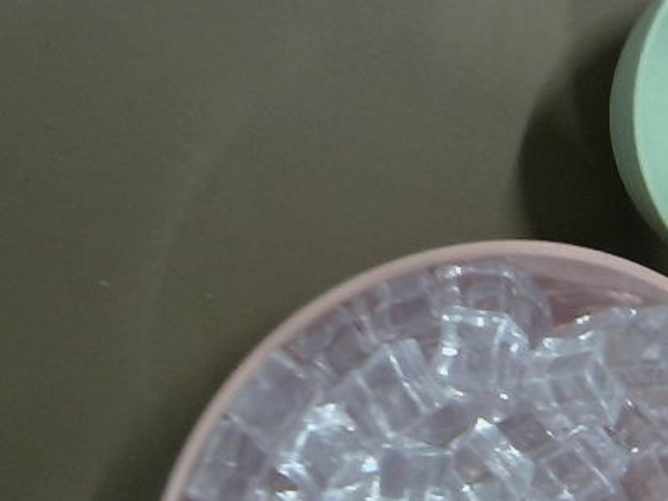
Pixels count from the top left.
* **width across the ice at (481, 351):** 3 cm
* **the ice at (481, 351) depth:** 24 cm
